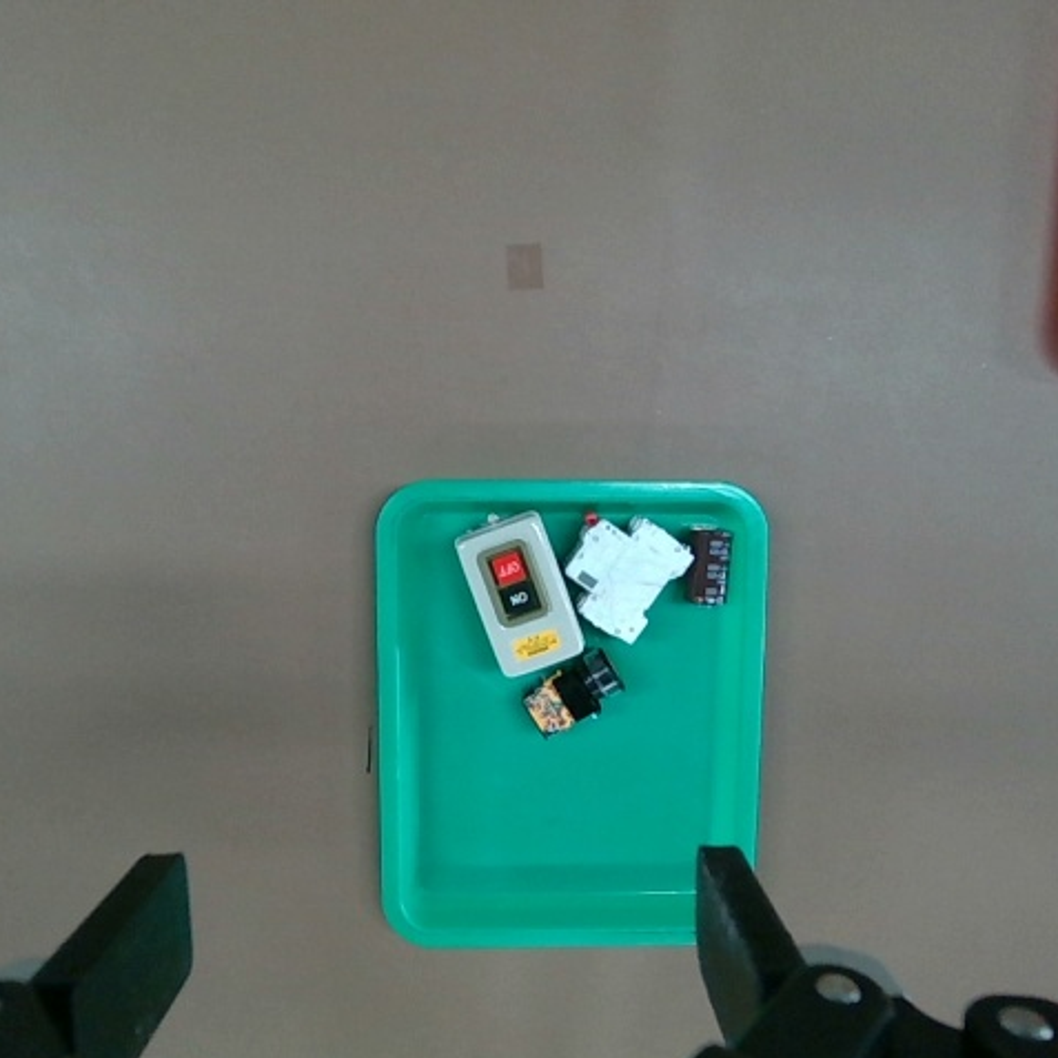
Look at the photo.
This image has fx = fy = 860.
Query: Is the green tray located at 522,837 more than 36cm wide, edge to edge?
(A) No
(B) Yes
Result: (A) No
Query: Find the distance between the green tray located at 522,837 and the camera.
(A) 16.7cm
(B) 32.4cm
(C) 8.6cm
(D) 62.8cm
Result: (D) 62.8cm
